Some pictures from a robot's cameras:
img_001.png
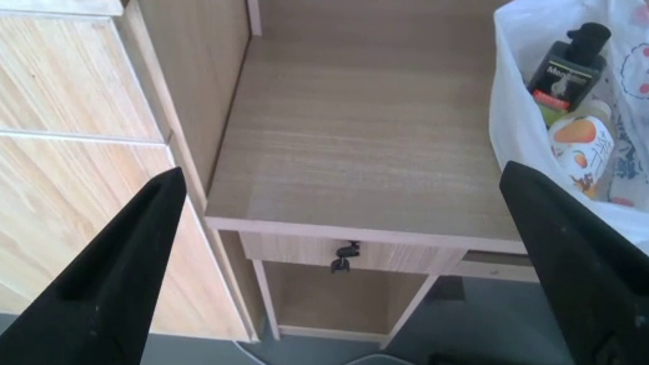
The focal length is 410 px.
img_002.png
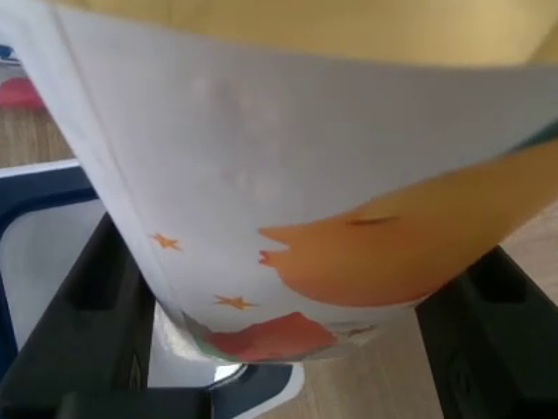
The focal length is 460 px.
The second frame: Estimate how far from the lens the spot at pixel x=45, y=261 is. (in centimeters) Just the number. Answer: 11.2
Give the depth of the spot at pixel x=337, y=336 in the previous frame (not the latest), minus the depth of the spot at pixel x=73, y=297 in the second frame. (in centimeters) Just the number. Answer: 91.6
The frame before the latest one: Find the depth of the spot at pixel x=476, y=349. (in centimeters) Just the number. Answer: 103.3
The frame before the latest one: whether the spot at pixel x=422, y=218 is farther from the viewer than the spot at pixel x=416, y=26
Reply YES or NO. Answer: NO
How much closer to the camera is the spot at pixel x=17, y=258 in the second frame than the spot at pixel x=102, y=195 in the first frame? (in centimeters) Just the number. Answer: 33.3
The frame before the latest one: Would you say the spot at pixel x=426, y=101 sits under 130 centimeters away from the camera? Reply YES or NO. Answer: YES
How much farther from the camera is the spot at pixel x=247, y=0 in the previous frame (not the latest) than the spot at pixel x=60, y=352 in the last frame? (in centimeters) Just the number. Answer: 50.2
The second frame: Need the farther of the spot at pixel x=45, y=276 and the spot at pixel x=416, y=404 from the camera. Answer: spot at pixel x=416, y=404
